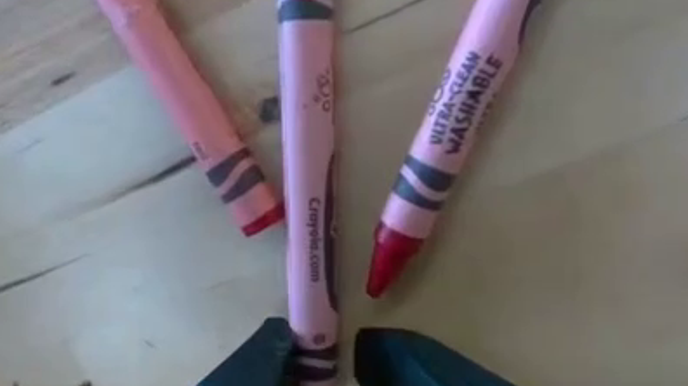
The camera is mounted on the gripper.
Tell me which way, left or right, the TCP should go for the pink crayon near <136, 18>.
left
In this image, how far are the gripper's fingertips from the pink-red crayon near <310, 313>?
0.6 in
